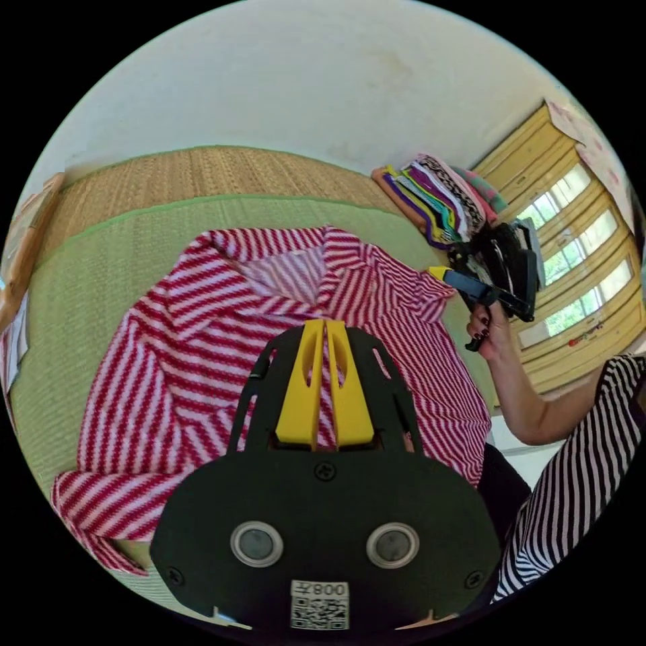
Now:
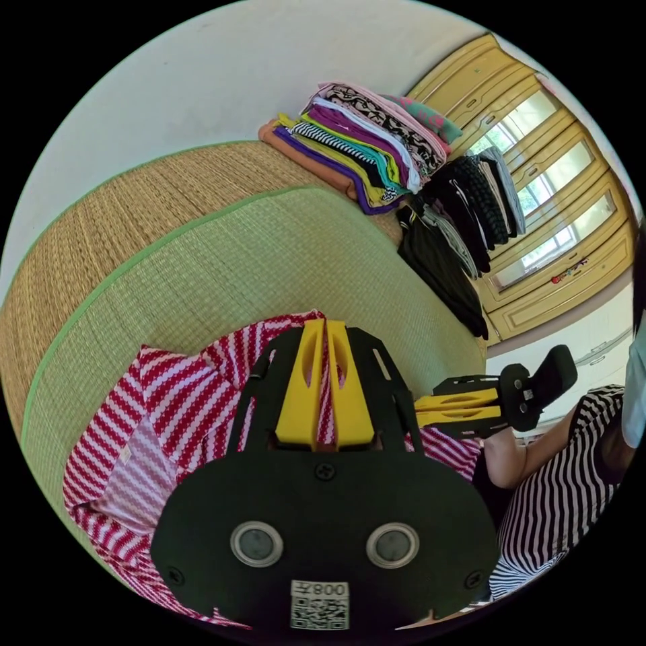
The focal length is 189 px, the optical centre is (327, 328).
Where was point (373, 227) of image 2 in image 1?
[432, 252]
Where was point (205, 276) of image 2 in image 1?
[355, 225]
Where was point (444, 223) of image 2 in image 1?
[482, 272]
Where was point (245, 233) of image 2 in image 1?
[371, 220]
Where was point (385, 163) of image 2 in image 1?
[447, 214]
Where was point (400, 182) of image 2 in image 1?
[454, 227]
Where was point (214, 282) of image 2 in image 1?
[359, 229]
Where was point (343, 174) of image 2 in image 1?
[420, 215]
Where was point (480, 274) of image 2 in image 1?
[507, 321]
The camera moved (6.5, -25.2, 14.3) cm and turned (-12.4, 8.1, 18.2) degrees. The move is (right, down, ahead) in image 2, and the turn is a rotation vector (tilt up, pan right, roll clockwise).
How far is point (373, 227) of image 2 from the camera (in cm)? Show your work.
Match in image 1: (432, 252)
Lens distortion: too large to triangulate
Depth ~ 40.8 cm
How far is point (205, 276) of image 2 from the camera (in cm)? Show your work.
Match in image 1: (355, 225)
Lens distortion: too large to triangulate
Depth ~ 18.8 cm
